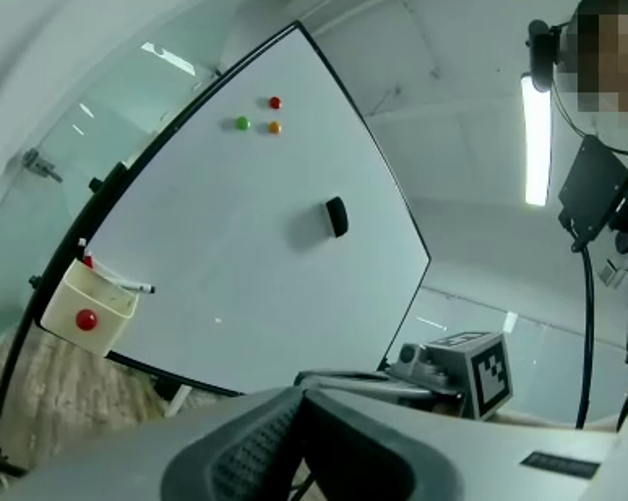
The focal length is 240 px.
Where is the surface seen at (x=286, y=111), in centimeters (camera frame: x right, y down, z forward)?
(-6.3, -33.3, 54.1)

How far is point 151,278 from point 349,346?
2.284 ft

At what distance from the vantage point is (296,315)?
657 millimetres

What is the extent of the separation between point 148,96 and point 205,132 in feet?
4.184

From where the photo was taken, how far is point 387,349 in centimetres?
106.7

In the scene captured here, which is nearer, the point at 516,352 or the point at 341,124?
the point at 341,124

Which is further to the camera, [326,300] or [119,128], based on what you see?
[119,128]

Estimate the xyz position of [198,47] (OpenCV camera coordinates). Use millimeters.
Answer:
(-745, -1363, 1283)

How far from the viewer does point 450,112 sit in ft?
7.472

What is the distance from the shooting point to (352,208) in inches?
29.39

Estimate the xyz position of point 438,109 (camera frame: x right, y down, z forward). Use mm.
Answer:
(1347, -1535, 2320)

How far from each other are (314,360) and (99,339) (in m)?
0.606

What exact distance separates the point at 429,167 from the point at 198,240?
11.182 feet

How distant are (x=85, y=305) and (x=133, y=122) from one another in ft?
4.828

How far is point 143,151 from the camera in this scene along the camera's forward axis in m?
0.363

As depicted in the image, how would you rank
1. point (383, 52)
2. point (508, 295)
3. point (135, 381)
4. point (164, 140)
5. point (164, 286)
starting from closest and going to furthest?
1. point (164, 140)
2. point (164, 286)
3. point (135, 381)
4. point (383, 52)
5. point (508, 295)

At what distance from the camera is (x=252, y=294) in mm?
556

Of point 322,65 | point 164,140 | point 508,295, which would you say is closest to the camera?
point 164,140

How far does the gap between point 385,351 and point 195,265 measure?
935 millimetres

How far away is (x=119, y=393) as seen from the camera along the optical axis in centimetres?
120.1

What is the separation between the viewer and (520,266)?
2.560m

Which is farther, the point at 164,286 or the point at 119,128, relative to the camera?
the point at 119,128

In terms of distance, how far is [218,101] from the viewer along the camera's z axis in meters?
0.436
